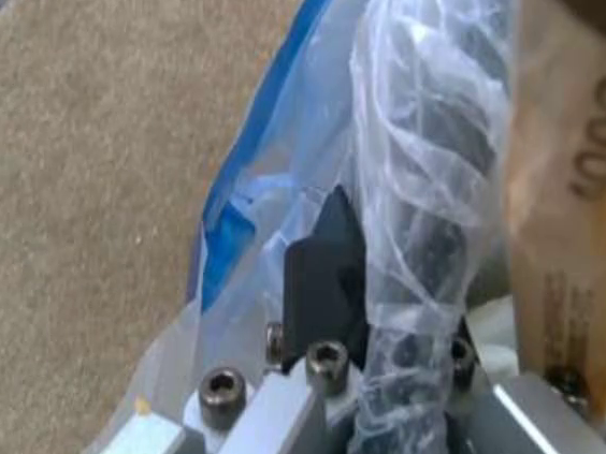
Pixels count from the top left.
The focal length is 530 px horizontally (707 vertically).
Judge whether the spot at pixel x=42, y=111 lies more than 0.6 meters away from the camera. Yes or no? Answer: No.
